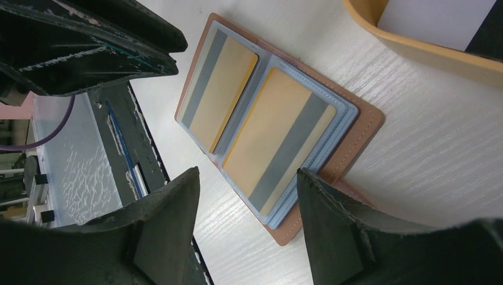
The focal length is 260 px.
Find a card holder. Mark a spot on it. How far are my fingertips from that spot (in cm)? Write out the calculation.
Where the fingertips would meet: at (247, 172), depth ≈ 15.0 cm
Card holder: at (287, 120), depth ≈ 15.8 cm
Forward = object depth − fingertip depth = 15.8 − 15.0 = 0.8 cm
Right of the fingertips ≈ 2.4 cm
Down from the fingertips ≈ -3.1 cm
Total distance = √(forward² + right² + down²) = √(0.8² + 2.4² + (-3.1)²) = 4.0 cm
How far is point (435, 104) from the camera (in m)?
0.116
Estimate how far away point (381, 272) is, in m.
0.058
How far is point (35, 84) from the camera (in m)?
0.143
